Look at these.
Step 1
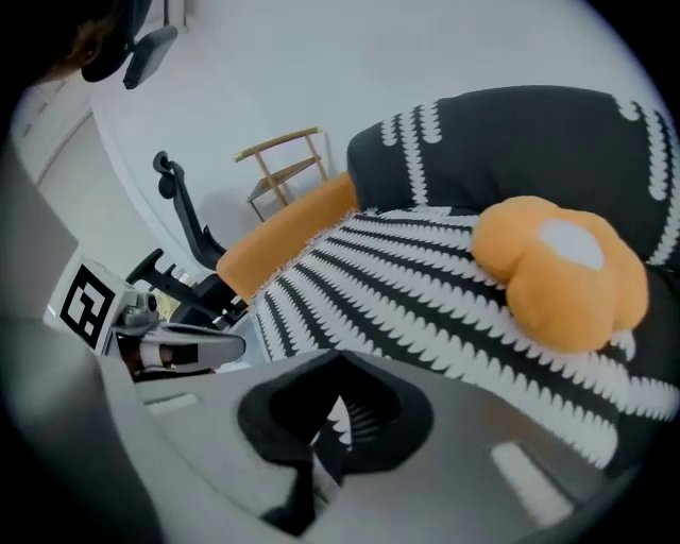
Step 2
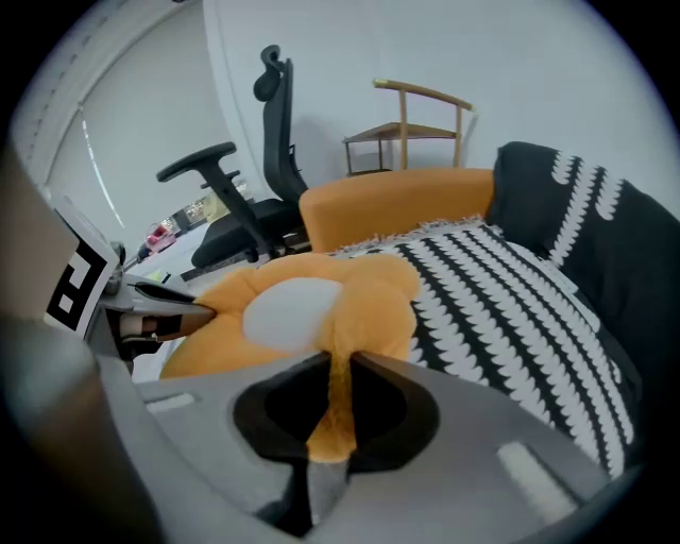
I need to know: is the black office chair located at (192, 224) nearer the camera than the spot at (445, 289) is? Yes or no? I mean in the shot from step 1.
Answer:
No
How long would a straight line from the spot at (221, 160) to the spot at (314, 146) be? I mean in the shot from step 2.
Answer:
697 millimetres
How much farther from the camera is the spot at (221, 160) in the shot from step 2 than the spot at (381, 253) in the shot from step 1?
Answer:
536 millimetres
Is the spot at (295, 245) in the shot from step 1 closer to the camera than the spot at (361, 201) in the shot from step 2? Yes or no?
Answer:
No
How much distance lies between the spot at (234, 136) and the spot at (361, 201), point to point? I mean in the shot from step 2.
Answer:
1076 millimetres
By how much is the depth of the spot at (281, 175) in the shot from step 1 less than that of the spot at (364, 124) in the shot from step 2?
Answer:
228 millimetres
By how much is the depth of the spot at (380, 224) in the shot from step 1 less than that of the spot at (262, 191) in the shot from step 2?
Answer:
517 millimetres
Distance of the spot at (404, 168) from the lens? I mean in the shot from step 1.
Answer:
389 millimetres
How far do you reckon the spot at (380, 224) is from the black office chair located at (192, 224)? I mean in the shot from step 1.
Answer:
731 millimetres
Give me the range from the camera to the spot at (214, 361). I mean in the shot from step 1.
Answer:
116 millimetres
